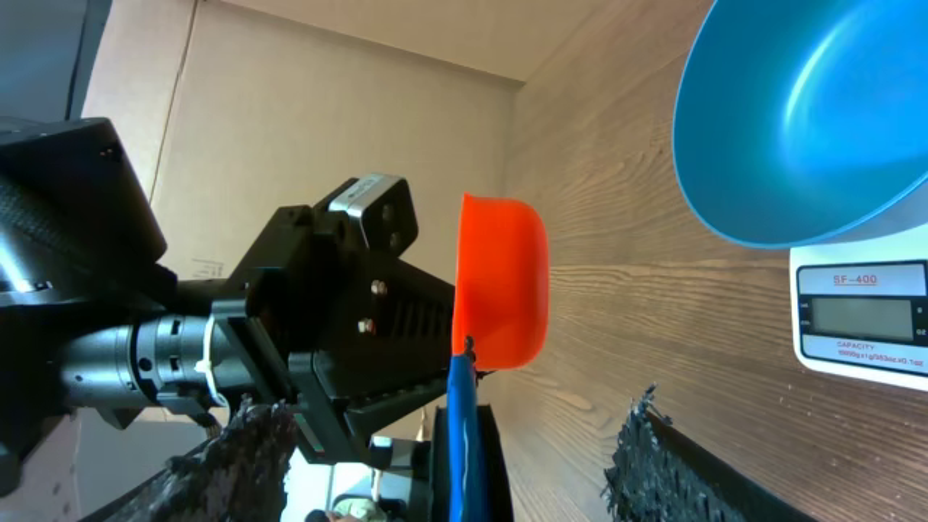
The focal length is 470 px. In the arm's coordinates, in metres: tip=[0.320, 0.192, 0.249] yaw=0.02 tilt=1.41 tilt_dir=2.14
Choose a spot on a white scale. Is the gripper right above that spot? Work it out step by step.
White scale: at (859, 282)
Where the gripper would land: (459, 431)
Offset right in the image ≈ -0.053 m (as if seen from straight overhead; perspective puts the point's pixel right of the landing spot)
Offset up in the image ≈ 0.107 m
Image right, in the arm's axes = (cos(yaw), sin(yaw)) = (cos(0.02), sin(0.02)) = (1.000, 0.020)
Image up, in the arm's axes = (-sin(yaw), cos(yaw)) = (-0.020, 1.000)
Move = offset right × image right + offset up × image up = -0.053 × (1.000, 0.020) + 0.107 × (-0.020, 1.000) = (-0.055, 0.106) m
Target = tip + move = (0.320, 0.192) + (-0.055, 0.106) = (0.265, 0.298) m
Distance to move = √((-0.055)² + 0.106²) = 0.119 m
Lined up (within 0.02 m)? 0.119 ≥ 0.02, so no
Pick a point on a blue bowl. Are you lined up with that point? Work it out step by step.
Blue bowl: at (801, 116)
Where the gripper would land: (459, 431)
Offset right in the image ≈ -0.027 m (as if seen from straight overhead; perspective puts the point's pixel right of the landing spot)
Offset up in the image ≈ 0.203 m
Image right, in the arm's axes = (cos(yaw), sin(yaw)) = (cos(0.02), sin(0.02)) = (1.000, 0.020)
Image up, in the arm's axes = (-sin(yaw), cos(yaw)) = (-0.020, 1.000)
Move = offset right × image right + offset up × image up = -0.027 × (1.000, 0.020) + 0.203 × (-0.020, 1.000) = (-0.031, 0.202) m
Target = tip + move = (0.320, 0.192) + (-0.031, 0.202) = (0.289, 0.394) m
Distance to move = √((-0.031)² + 0.202²) = 0.204 m
Lined up (within 0.02 m)? 0.204 ≥ 0.02, so no
